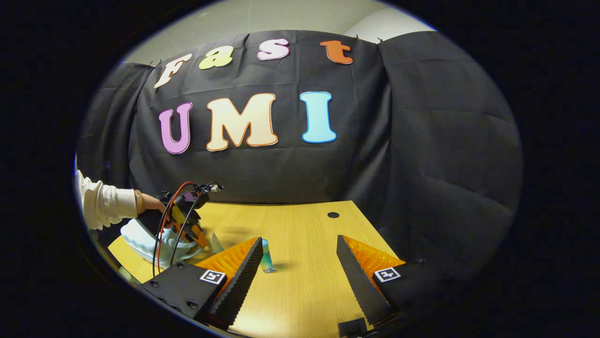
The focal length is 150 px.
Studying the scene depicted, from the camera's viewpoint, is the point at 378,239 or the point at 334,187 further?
the point at 334,187

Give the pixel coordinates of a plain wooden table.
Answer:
[304, 281]

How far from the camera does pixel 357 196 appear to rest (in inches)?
33.19

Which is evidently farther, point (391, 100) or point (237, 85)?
point (391, 100)

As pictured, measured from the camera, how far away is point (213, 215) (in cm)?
65.0

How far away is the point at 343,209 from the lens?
72.6 cm

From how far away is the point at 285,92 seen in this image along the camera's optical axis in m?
0.695

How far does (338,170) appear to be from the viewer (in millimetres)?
795

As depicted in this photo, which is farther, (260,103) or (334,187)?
(334,187)

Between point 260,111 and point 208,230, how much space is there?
69.0 centimetres

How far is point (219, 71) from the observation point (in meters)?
0.600

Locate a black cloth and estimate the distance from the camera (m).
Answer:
[422,141], 0.593 m

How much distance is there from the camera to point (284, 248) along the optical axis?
45.7cm

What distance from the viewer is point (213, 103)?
63.7cm

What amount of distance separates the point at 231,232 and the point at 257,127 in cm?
56.9

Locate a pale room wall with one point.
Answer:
(281,19)

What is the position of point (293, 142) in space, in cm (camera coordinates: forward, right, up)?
(74.0, -2.8, 17.9)

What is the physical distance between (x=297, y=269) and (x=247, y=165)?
0.589 meters

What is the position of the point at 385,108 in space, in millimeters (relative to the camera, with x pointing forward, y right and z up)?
(768, 560, 487)

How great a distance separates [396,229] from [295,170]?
2.511ft
